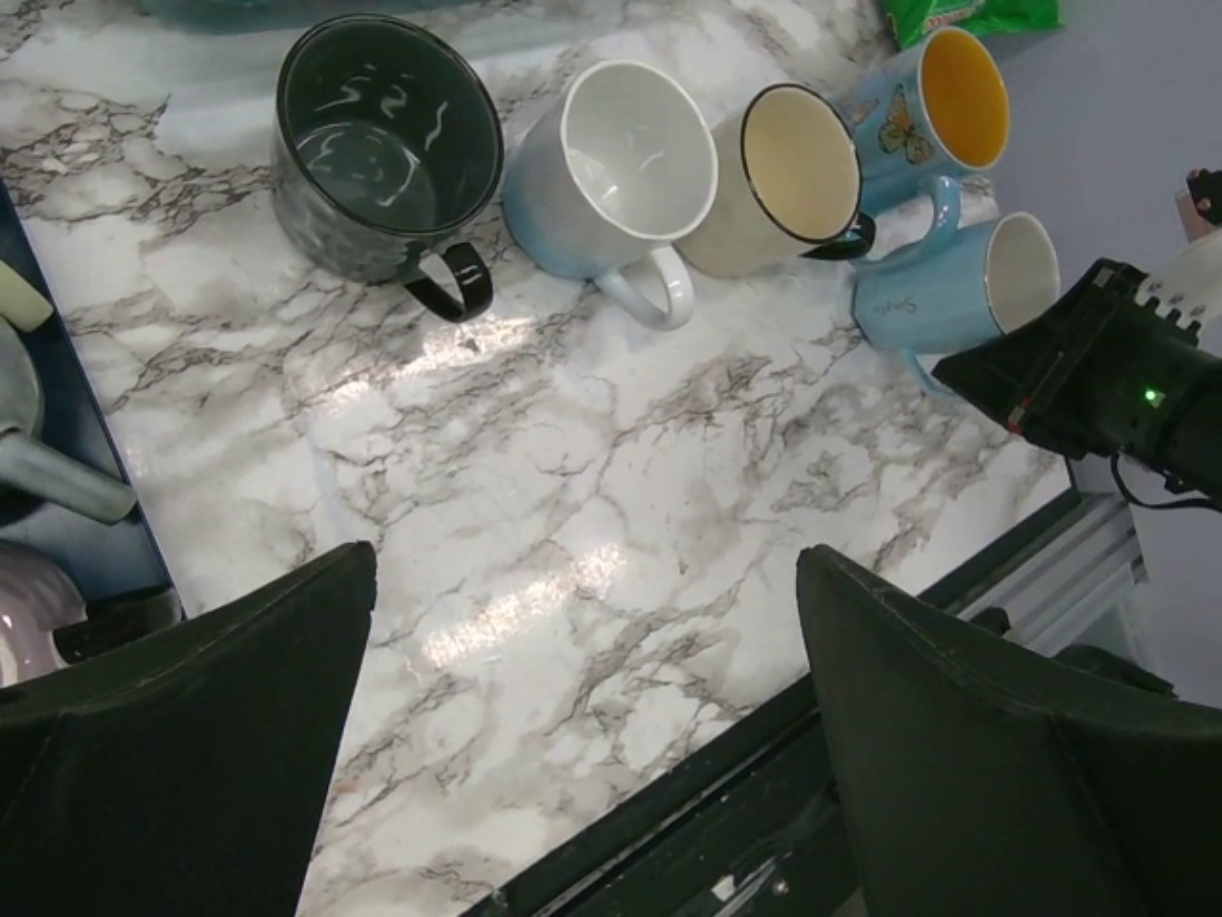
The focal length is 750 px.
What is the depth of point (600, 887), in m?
0.427
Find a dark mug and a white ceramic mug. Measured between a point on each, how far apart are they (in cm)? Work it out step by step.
Dark mug: at (388, 157), depth ≈ 37.1 cm
White ceramic mug: at (613, 176), depth ≈ 43.5 cm
Difference in the image plane ≈ 11.3 cm
Depth difference = 43.5 - 37.1 = 6.4 cm
Distance = sqrt(difference in the image plane^2 + depth difference^2) = sqrt(11.3^2 + 6.4^2) = 13.0 cm
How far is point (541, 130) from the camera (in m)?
0.355
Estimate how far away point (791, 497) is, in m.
0.507
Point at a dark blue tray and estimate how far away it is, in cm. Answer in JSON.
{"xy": [107, 562], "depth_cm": 31.5}
